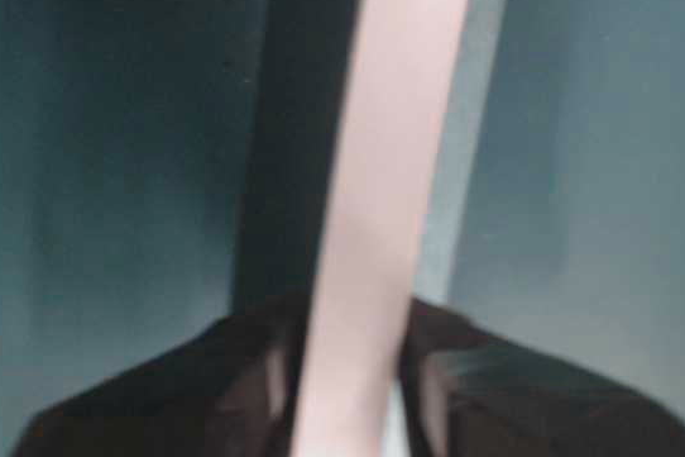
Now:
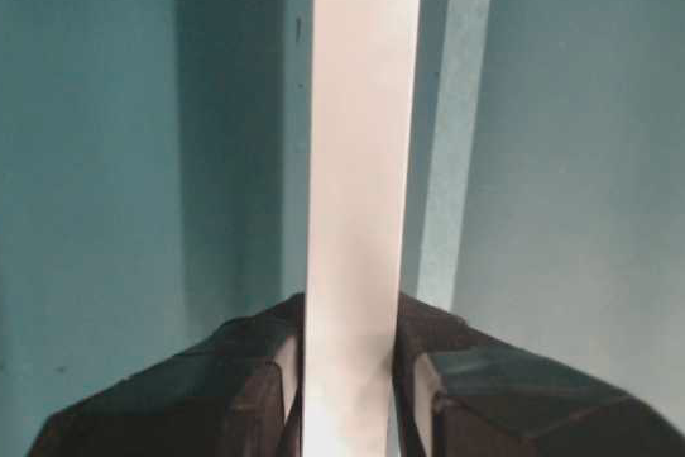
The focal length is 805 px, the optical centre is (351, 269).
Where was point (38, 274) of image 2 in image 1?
out of view
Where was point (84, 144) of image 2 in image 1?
out of view
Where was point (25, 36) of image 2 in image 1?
out of view
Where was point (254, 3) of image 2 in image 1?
out of view
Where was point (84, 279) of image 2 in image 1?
out of view
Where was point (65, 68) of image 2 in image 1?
out of view
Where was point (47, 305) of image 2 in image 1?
out of view
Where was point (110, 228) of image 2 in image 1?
out of view
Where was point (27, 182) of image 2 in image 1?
out of view
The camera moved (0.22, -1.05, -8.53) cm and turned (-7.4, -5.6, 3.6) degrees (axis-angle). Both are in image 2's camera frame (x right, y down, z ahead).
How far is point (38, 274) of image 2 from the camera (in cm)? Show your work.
In image 1: out of view, so can't triangulate
Estimated depth: about 25.5 cm
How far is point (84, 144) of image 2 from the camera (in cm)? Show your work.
In image 1: out of view, so can't triangulate
Estimated depth: about 24.3 cm
